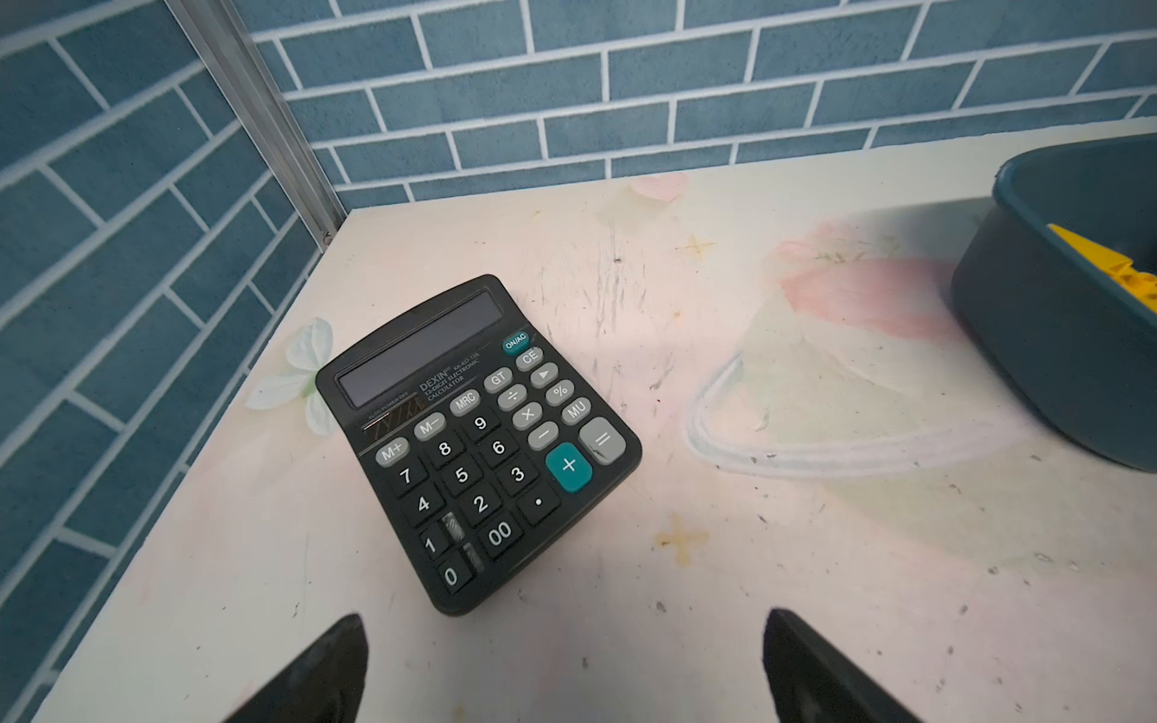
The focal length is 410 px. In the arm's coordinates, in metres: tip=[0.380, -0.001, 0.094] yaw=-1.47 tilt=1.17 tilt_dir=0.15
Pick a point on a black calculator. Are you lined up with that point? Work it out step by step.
Black calculator: at (492, 445)
Where the gripper would land if it went straight down: (586, 680)
Offset right in the image ≈ -0.042 m
Offset up in the image ≈ 0.090 m
Image right, in the arm's axes = (cos(yaw), sin(yaw)) = (cos(-1.47), sin(-1.47)) = (0.101, -0.995)
Image up, in the arm's axes = (-sin(yaw), cos(yaw)) = (0.995, 0.101)
Move = offset right × image right + offset up × image up = -0.042 × (0.101, -0.995) + 0.090 × (0.995, 0.101) = (0.085, 0.051) m
Target = tip + move = (0.380, -0.001) + (0.085, 0.051) = (0.465, 0.050) m
Length of the move = √(0.085² + 0.051²) = 0.099 m
Lined up (within 0.02 m)? 0.099 ≥ 0.02, so no
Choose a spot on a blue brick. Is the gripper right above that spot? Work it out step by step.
Blue brick: at (708, 61)
Where the gripper would land if it went straight down: (586, 680)
Offset right in the image ≈ 0.129 m
Offset up in the image ≈ 0.406 m
Image right, in the arm's axes = (cos(yaw), sin(yaw)) = (cos(-1.47), sin(-1.47)) = (0.101, -0.995)
Image up, in the arm's axes = (-sin(yaw), cos(yaw)) = (0.995, 0.101)
Move = offset right × image right + offset up × image up = 0.129 × (0.101, -0.995) + 0.406 × (0.995, 0.101) = (0.417, -0.087) m
Target = tip + move = (0.380, -0.001) + (0.417, -0.087) = (0.797, -0.088) m
Length of the move = √(0.417² + (-0.087)²) = 0.426 m
Lined up (within 0.02 m)? 0.426 ≥ 0.02, so no
